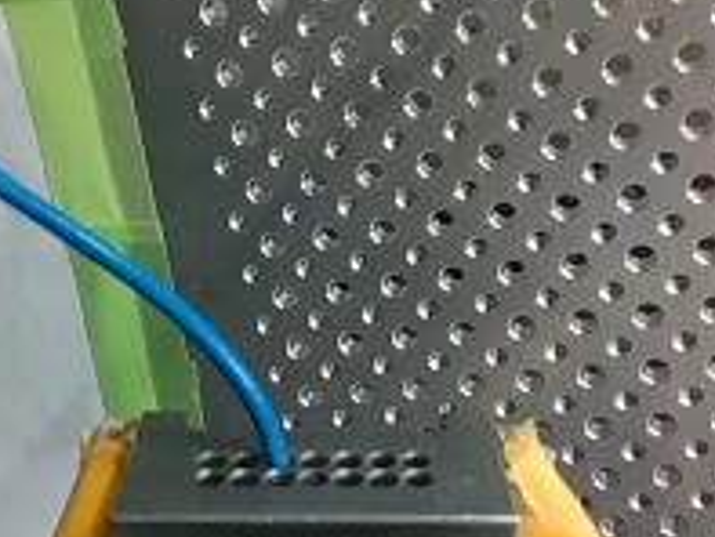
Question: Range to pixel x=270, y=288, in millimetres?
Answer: 386 millimetres

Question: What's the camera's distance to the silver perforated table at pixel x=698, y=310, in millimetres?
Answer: 355 millimetres

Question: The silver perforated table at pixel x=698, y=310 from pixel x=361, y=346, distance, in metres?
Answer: 0.113 metres

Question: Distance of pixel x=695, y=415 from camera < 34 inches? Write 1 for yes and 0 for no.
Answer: 1

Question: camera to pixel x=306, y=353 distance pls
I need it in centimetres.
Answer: 39.5 centimetres

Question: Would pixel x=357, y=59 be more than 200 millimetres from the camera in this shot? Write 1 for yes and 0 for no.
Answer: 1

